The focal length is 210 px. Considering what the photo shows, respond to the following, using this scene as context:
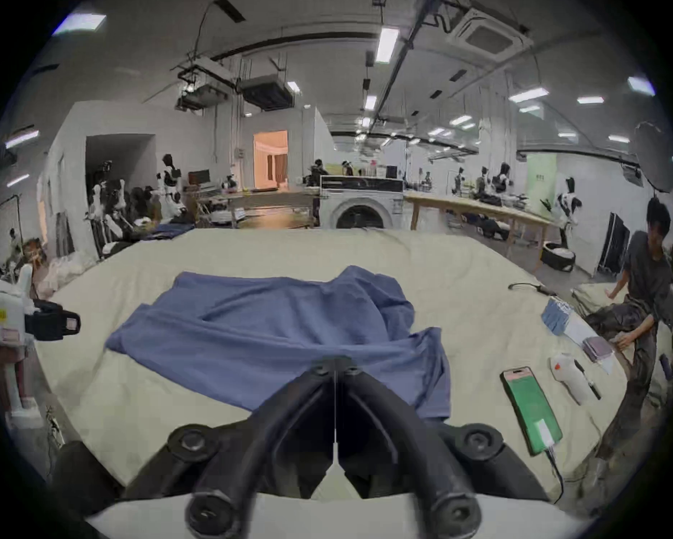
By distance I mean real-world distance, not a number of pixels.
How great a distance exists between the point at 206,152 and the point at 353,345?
6.649 meters

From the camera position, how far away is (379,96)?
16.197 feet

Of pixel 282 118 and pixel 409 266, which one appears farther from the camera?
pixel 282 118

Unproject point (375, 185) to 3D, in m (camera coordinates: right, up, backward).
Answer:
(0.267, 0.572, -1.301)

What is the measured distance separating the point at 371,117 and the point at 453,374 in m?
8.097

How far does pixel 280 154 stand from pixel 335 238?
6.011 m

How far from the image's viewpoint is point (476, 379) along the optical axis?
0.798 ft

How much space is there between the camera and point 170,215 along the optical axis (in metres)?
2.903

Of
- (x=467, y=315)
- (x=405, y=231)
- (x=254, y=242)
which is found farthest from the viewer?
(x=405, y=231)

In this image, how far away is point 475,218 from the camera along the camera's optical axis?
13.101 ft

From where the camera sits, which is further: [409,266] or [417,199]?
[417,199]

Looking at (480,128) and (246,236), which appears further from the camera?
(480,128)

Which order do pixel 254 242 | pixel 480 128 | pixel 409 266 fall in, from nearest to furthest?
pixel 409 266 → pixel 254 242 → pixel 480 128

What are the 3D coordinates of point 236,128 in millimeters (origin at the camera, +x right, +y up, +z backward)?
(-2994, 4213, -4694)

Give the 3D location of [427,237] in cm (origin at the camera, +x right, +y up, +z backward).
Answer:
(45.0, 15.7, -93.9)

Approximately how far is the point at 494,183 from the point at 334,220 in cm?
379.7

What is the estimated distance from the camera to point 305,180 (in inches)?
104.39

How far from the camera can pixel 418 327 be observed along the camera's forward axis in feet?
1.198

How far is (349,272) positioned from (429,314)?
0.649ft

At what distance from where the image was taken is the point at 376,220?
56.43 inches

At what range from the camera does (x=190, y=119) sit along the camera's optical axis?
141.24 inches

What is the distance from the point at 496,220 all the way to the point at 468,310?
410.9cm

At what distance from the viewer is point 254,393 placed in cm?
22.3
